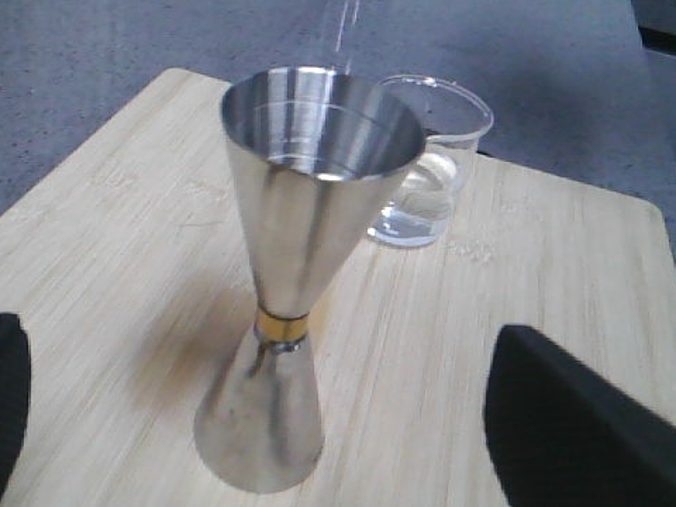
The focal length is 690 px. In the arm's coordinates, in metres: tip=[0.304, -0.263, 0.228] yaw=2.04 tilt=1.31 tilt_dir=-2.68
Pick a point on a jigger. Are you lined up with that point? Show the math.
Jigger: pixel (323, 142)
Where the gripper would land if lowered straight down: below the image
Gap right in the image ≈ 0.015 m
Gap up in the image ≈ 0.072 m
Image right, in the arm's axes = (cos(yaw), sin(yaw)) = (cos(2.04), sin(2.04)) = (-0.452, 0.892)
Image up, in the arm's axes = (-sin(yaw), cos(yaw)) = (-0.892, -0.452)
Move = gap right * image right + gap up * image up = 0.015 * (-0.452, 0.892) + 0.072 * (-0.892, -0.452) = (-0.071, -0.019) m
Target = tip + move = (0.304, -0.263) + (-0.071, -0.019) = (0.233, -0.282) m
Length of the move = sqrt((-0.071)^2 + (-0.019)^2) = 0.073 m
Lined up (within 0.02 m)? 0.073 >= 0.02, so no
